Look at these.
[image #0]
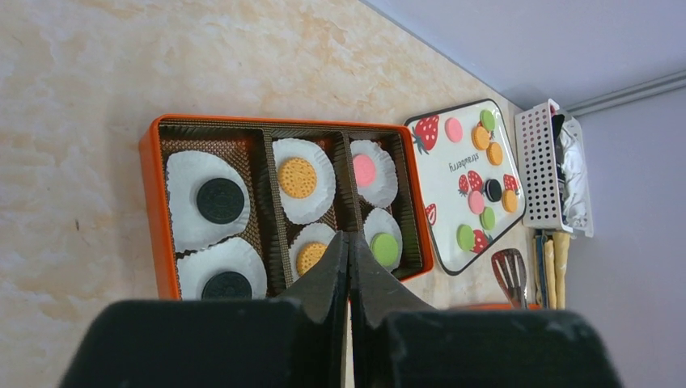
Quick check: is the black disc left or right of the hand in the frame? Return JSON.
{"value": "left"}
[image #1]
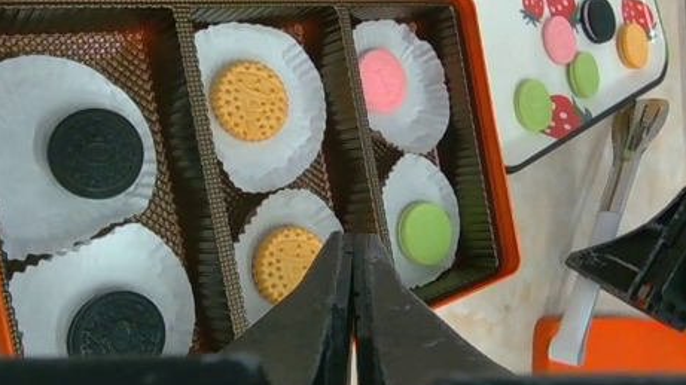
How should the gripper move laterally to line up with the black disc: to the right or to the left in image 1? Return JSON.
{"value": "left"}
